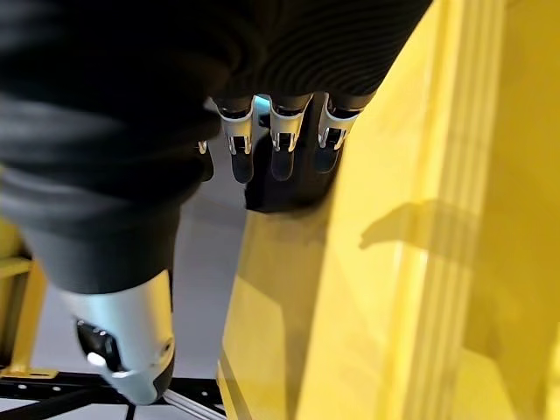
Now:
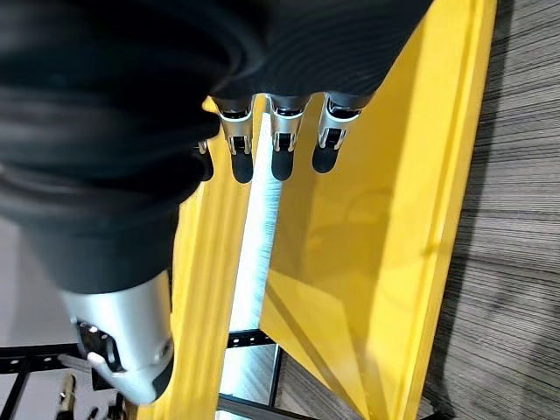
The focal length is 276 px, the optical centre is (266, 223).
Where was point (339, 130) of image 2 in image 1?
on the gripper
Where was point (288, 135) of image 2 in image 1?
on the gripper
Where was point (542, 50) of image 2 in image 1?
out of view
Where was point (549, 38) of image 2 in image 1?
out of view
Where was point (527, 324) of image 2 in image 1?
out of view
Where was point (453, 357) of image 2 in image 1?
out of view
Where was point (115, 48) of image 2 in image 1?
on the gripper
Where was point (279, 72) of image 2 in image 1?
on the gripper
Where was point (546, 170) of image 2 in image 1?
out of view
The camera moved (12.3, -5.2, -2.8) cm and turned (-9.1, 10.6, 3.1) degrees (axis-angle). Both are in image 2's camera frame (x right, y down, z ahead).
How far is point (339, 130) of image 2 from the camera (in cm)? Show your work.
Same point in image 1: it moves with the camera, so can't triangulate
Estimated depth: about 15.8 cm
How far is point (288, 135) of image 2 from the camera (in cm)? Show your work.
Same point in image 1: it moves with the camera, so can't triangulate
Estimated depth: about 16.4 cm
